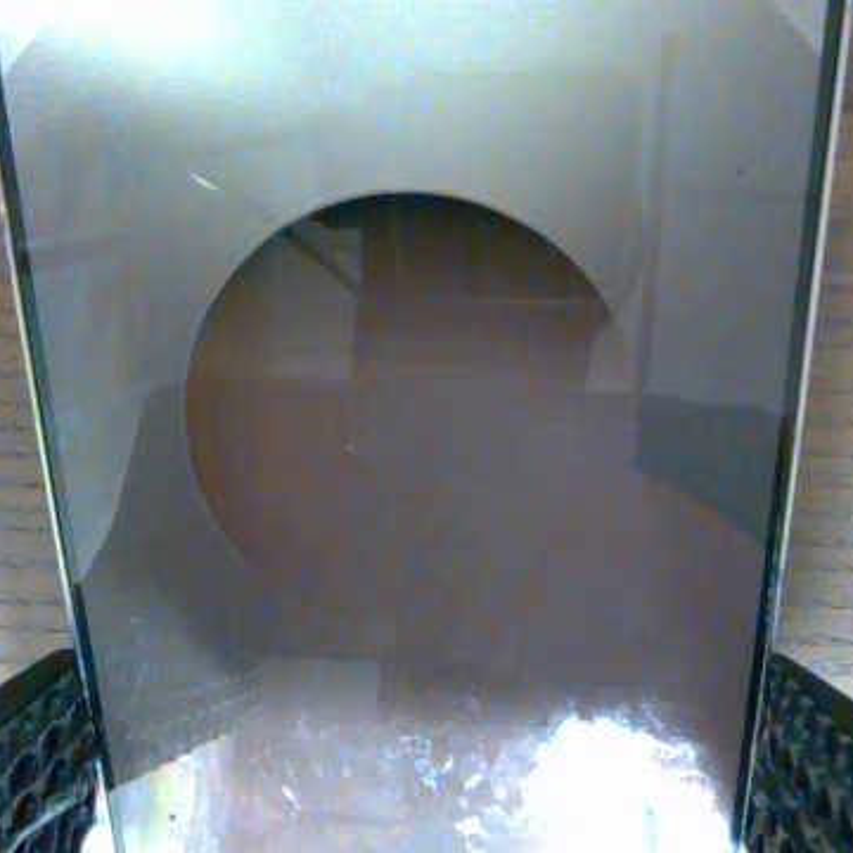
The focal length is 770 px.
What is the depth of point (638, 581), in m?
0.09
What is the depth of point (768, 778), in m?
0.09
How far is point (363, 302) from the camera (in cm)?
7.8
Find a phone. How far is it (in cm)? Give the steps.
Location: (418, 228)
Edges: (39, 425), (797, 425)
Size in pixels = 797 − 39 = 758 px
Actual size ≈ 8.2 cm
Depth = focal length × actual size / size in pixels = 770 × 8.2 / 758 = 8.3 cm
